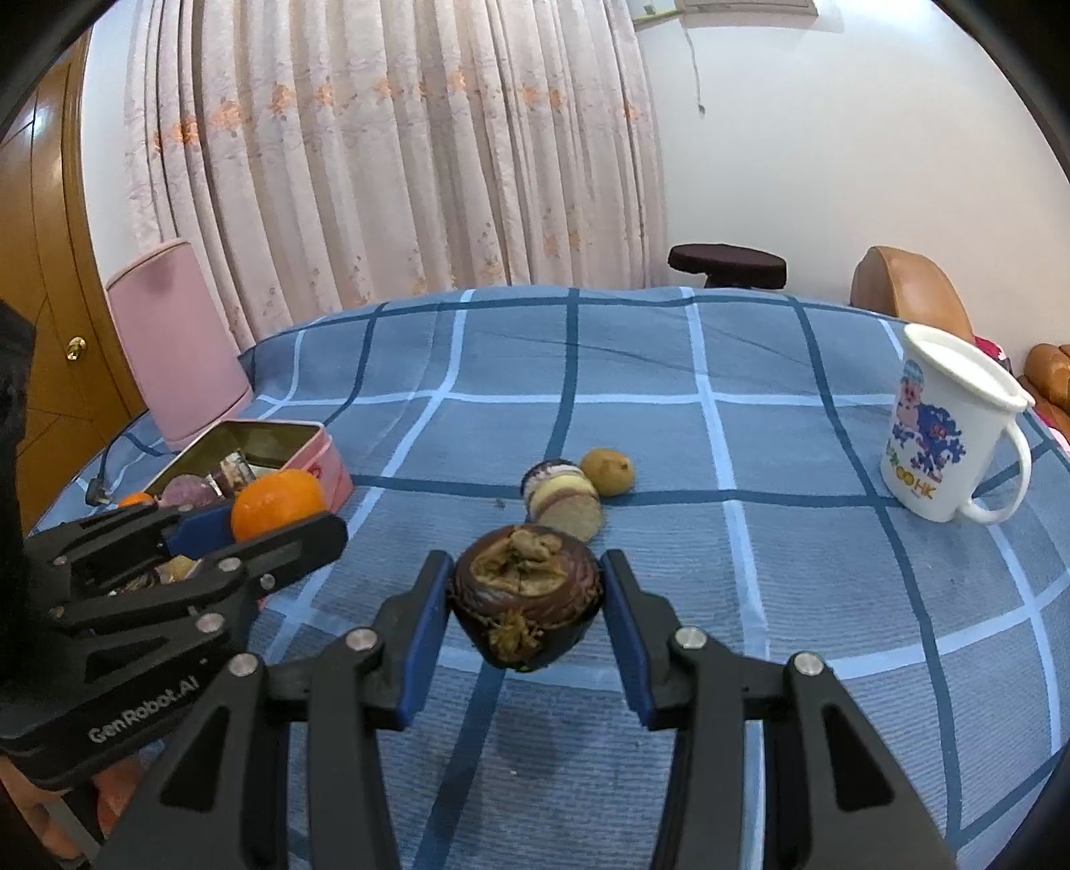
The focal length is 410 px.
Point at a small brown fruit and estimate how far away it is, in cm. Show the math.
Pixel: (607, 469)
Edge pixels: (593, 449), (625, 491)
Span in pixels = sqrt((625 - 593)^2 + (491 - 449)^2) = 53 px
True span: about 2.8 cm
Depth = focal length * true span / span in pixels = 410 * 2.8 / 53 = 21.7 cm
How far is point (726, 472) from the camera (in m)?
0.217
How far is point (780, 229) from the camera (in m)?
1.686
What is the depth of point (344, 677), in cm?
6.2
